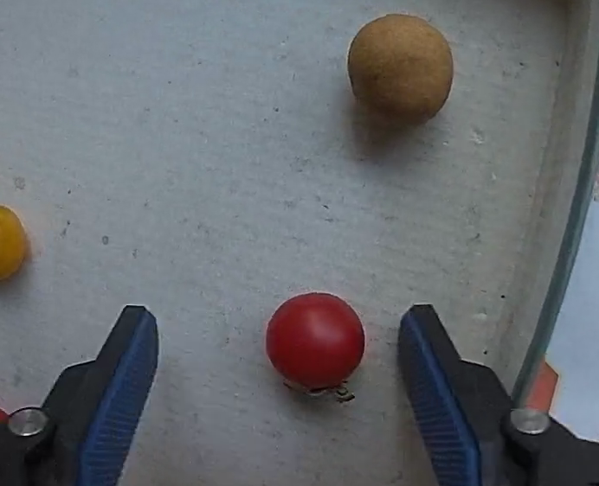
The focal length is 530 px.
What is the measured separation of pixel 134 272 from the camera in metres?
0.15

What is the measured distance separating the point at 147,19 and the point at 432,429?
0.13 m

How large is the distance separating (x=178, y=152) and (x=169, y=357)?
58mm

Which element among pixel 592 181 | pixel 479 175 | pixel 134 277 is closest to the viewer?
pixel 592 181

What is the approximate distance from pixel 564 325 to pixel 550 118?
5.4 centimetres

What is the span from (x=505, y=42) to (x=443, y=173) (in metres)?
0.04

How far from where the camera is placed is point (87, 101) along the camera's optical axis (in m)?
0.14

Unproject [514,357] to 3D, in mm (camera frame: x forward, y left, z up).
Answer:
(111, -48, -26)

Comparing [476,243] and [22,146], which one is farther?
[22,146]

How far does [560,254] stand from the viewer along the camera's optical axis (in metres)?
0.10

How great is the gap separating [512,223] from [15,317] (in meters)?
0.15

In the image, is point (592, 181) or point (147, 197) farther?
point (147, 197)

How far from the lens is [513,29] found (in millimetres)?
120

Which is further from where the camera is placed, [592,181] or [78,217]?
[78,217]

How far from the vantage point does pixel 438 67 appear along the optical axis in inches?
4.15

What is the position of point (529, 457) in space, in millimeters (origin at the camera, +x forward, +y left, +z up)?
(73, -36, -34)

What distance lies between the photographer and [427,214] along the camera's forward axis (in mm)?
129

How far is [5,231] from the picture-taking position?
138mm

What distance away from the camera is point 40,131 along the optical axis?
0.15 meters

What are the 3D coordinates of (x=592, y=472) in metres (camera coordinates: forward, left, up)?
(0.071, -0.047, -0.038)

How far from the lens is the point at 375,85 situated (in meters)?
0.11

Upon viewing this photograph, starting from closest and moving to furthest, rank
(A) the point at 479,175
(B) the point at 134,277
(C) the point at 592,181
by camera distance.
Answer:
1. (C) the point at 592,181
2. (A) the point at 479,175
3. (B) the point at 134,277

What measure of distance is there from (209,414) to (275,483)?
0.03m
